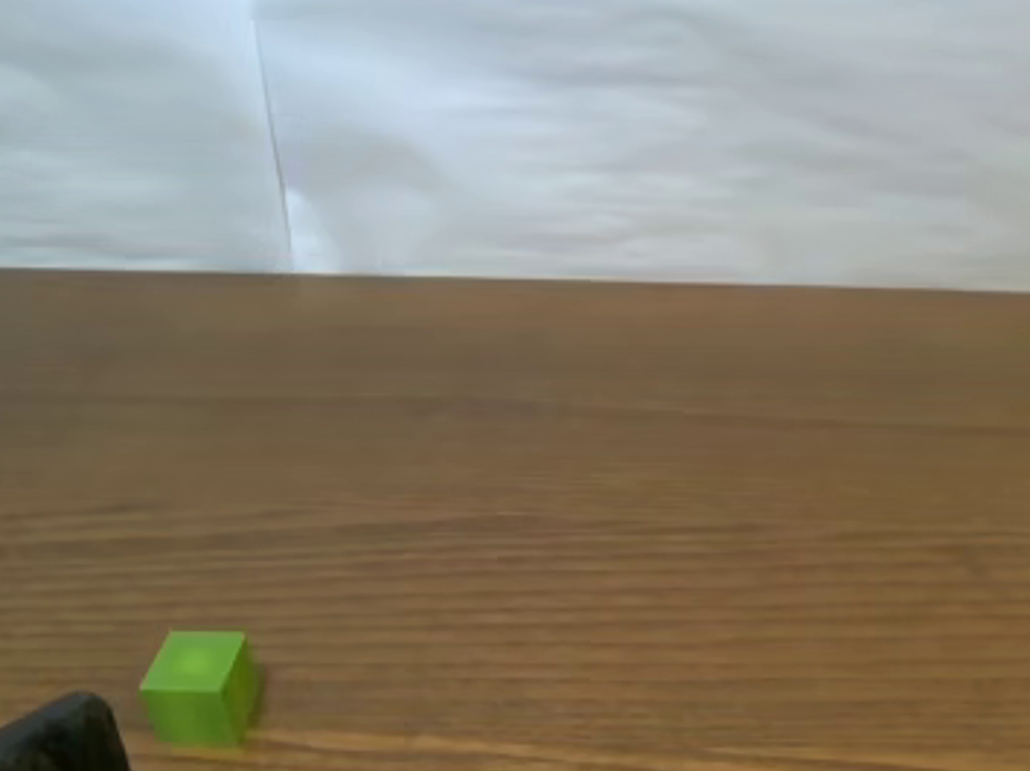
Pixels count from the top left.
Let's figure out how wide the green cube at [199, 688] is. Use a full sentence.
The green cube at [199, 688] is approximately 0.038 meters in width.
